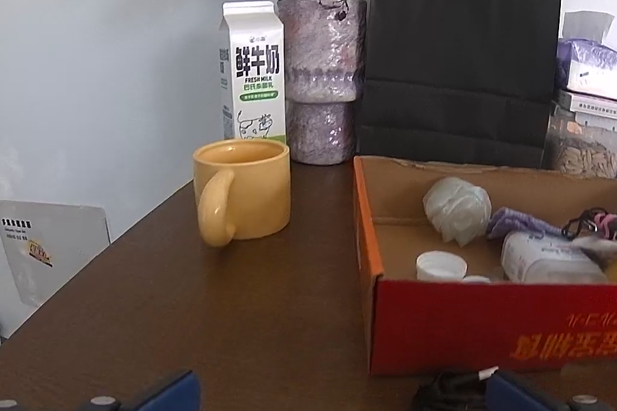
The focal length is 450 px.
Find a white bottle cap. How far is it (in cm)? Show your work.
Position in the image: (435, 266)
Edges: (416, 266), (467, 266)
Span in pixels = 467 − 416 = 51 px
Real span ≈ 4.2 cm
Distance = focal length × real span ÷ span in pixels = 450 × 4.2 ÷ 51 = 37.1 cm
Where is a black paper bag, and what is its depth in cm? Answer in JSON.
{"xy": [462, 27], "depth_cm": 51.2}
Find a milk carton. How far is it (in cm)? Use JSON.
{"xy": [251, 30], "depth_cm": 50.0}
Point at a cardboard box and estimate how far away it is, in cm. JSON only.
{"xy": [422, 326], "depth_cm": 24.3}
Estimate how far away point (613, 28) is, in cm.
54.4
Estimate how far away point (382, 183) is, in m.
0.437
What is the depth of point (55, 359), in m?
0.259
